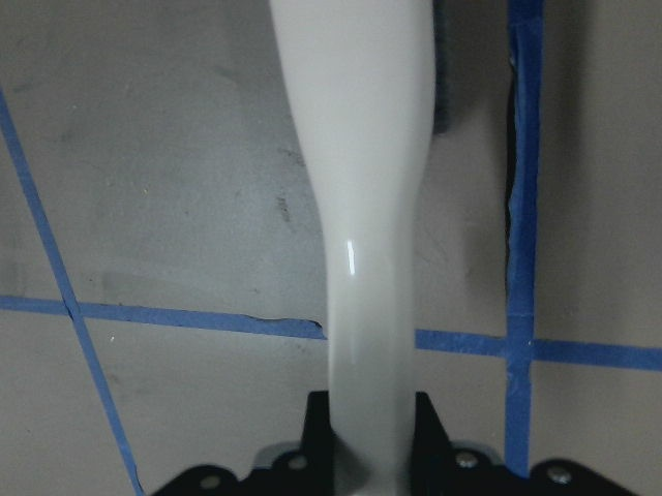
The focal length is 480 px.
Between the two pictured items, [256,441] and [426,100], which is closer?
[426,100]

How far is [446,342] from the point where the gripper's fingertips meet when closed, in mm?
56

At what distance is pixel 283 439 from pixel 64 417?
17.1cm

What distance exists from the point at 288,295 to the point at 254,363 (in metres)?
0.048

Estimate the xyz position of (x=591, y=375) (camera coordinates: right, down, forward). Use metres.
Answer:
(0.098, 0.050, 0.183)

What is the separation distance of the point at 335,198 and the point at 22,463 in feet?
1.304

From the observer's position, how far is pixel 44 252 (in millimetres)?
264

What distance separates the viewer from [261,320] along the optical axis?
0.229m

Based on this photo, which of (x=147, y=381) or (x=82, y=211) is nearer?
(x=82, y=211)

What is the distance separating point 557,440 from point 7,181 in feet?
0.968

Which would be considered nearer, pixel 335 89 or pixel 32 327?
pixel 335 89

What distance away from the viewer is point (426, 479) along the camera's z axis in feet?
0.383

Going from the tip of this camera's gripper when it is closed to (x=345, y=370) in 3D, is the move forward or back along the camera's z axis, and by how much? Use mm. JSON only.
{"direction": "back", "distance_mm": 36}

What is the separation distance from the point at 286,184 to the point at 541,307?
0.110m

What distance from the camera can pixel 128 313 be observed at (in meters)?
0.260

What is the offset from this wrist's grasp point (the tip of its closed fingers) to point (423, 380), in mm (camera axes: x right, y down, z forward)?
(27, 0, 52)

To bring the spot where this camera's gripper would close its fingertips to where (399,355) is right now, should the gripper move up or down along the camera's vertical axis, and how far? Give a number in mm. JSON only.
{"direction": "up", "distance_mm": 31}

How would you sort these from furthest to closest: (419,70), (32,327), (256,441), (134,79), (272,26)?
(32,327) > (256,441) > (134,79) > (272,26) > (419,70)

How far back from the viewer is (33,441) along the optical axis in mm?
351

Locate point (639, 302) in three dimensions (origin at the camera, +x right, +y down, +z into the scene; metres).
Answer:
(0.106, 0.020, 0.167)

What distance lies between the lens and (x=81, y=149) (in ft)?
0.741

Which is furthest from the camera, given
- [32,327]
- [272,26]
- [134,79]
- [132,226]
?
[32,327]

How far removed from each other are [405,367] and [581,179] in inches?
3.49

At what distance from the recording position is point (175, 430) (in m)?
0.286

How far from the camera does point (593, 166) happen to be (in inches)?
6.10

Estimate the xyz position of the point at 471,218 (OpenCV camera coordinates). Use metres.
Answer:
(0.049, -0.010, 0.175)

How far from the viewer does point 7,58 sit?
22.0cm
